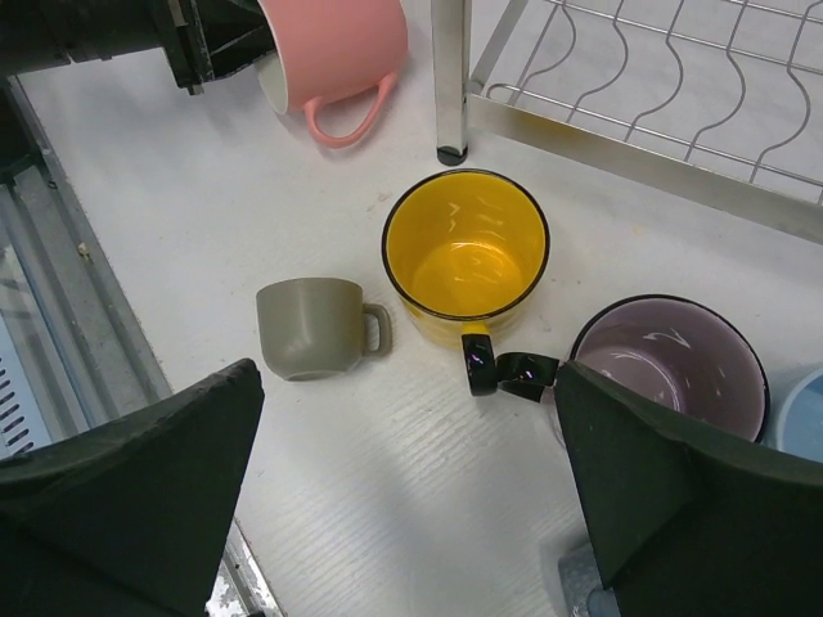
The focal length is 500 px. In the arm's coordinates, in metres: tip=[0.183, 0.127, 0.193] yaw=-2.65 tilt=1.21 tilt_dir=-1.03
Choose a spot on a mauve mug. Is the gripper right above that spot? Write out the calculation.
Mauve mug: at (666, 347)
Spot straight below the gripper: (446, 428)
Offset right in the image ~ 0.128 m
Offset up in the image ~ 0.039 m
Image right, in the arm's axes = (cos(yaw), sin(yaw)) = (cos(-2.65), sin(-2.65)) = (-0.882, -0.472)
Image up, in the arm's axes = (-sin(yaw), cos(yaw)) = (0.472, -0.882)
Move = offset right * image right + offset up * image up = 0.128 * (-0.882, -0.472) + 0.039 * (0.472, -0.882) = (-0.094, -0.095) m
Goal = tip + move = (0.183, 0.127) + (-0.094, -0.095) = (0.089, 0.032) m
Distance to move = sqrt((-0.094)**2 + (-0.095)**2) = 0.134 m
Lined up (within 0.02 m)? 0.134 >= 0.02, so no
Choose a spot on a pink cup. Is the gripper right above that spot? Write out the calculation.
Pink cup: at (341, 48)
Spot straight below the gripper: (446, 428)
Offset right in the image ~ -0.063 m
Offset up in the image ~ 0.251 m
Image right, in the arm's axes = (cos(yaw), sin(yaw)) = (cos(-2.65), sin(-2.65)) = (-0.882, -0.472)
Image up, in the arm's axes = (-sin(yaw), cos(yaw)) = (0.472, -0.882)
Move = offset right * image right + offset up * image up = -0.063 * (-0.882, -0.472) + 0.251 * (0.472, -0.882) = (0.174, -0.192) m
Goal = tip + move = (0.183, 0.127) + (0.174, -0.192) = (0.357, -0.065) m
Distance to move = sqrt(0.174**2 + (-0.192)**2) = 0.259 m
Lined up (within 0.02 m)? 0.259 >= 0.02, so no
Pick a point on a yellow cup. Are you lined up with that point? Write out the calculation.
Yellow cup: at (467, 232)
Spot straight below the gripper: (446, 428)
Offset right in the image ~ 0.018 m
Offset up in the image ~ 0.127 m
Image right, in the arm's axes = (cos(yaw), sin(yaw)) = (cos(-2.65), sin(-2.65)) = (-0.882, -0.472)
Image up, in the arm's axes = (-sin(yaw), cos(yaw)) = (0.472, -0.882)
Move = offset right * image right + offset up * image up = 0.018 * (-0.882, -0.472) + 0.127 * (0.472, -0.882) = (0.044, -0.121) m
Goal = tip + move = (0.183, 0.127) + (0.044, -0.121) = (0.227, 0.006) m
Distance to move = sqrt(0.044**2 + (-0.121)**2) = 0.129 m
Lined up (within 0.02 m)? 0.129 >= 0.02, so no
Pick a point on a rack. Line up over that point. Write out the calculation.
Rack: at (684, 97)
Spot straight below the gripper: (446, 428)
Offset right in the image ~ 0.184 m
Offset up in the image ~ 0.240 m
Image right, in the arm's axes = (cos(yaw), sin(yaw)) = (cos(-2.65), sin(-2.65)) = (-0.882, -0.472)
Image up, in the arm's axes = (-sin(yaw), cos(yaw)) = (0.472, -0.882)
Move = offset right * image right + offset up * image up = 0.184 * (-0.882, -0.472) + 0.240 * (0.472, -0.882) = (-0.049, -0.299) m
Goal = tip + move = (0.183, 0.127) + (-0.049, -0.299) = (0.134, -0.172) m
Distance to move = sqrt((-0.049)**2 + (-0.299)**2) = 0.303 m
Lined up before the move (within 0.02 m)? 0.303 >= 0.02, so no
